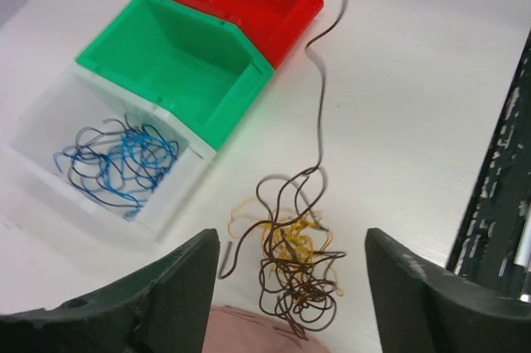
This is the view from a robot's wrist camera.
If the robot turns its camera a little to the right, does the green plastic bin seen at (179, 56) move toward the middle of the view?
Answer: no
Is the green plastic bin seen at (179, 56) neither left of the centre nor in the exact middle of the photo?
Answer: no
